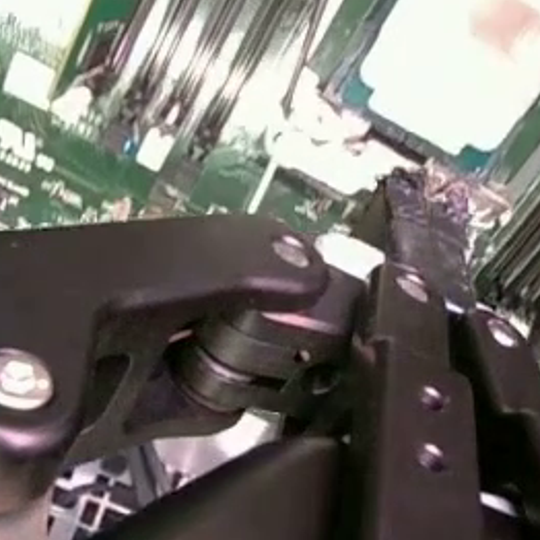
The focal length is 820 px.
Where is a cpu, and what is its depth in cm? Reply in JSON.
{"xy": [468, 38], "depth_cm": 20.2}
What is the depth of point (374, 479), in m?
0.08
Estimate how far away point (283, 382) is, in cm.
11.4
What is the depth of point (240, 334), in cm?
10.7
